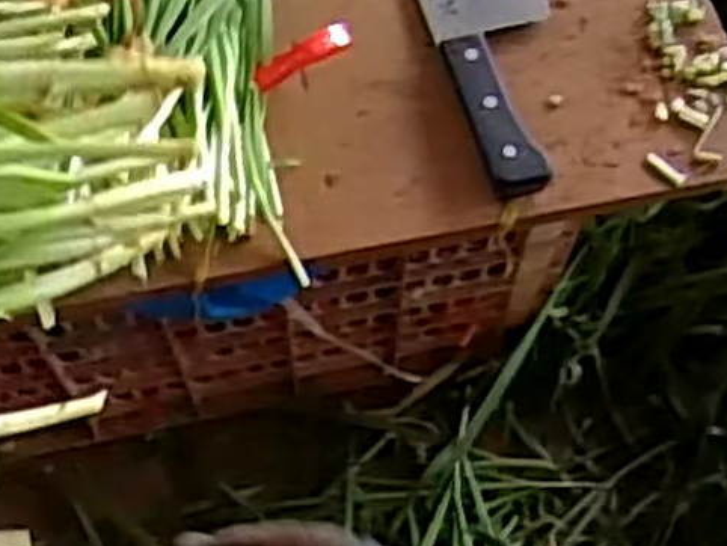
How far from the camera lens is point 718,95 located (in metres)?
0.623

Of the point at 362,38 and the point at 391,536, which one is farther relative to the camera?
the point at 391,536

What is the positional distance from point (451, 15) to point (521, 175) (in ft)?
0.355

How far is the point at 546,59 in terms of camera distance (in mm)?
637

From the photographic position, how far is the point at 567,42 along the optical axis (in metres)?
0.642

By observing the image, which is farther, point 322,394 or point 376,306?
point 322,394

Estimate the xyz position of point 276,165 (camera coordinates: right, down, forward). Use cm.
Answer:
(-4.5, -5.6, 60.5)

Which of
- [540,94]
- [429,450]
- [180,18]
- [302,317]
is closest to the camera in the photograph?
[180,18]

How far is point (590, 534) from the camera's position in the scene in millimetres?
803

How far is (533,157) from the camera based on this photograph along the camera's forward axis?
1.925 feet

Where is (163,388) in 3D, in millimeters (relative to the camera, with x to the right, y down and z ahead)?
(-143, 82, 831)

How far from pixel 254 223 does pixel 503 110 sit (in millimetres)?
140

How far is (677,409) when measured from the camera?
824mm

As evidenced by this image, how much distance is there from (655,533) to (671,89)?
1.087ft

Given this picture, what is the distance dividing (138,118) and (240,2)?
29.2 cm

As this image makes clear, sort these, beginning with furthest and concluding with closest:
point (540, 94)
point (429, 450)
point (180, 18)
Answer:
point (429, 450) > point (540, 94) > point (180, 18)

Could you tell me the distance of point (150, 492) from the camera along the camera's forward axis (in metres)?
0.830

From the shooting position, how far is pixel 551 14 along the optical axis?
25.53 inches

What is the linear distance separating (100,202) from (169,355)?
45.4cm

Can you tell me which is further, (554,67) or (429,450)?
(429,450)

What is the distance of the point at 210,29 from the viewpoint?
57.7 cm

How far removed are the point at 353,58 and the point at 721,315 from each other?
0.370 meters

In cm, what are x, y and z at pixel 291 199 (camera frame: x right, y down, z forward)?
(-3.7, -3.7, 59.7)
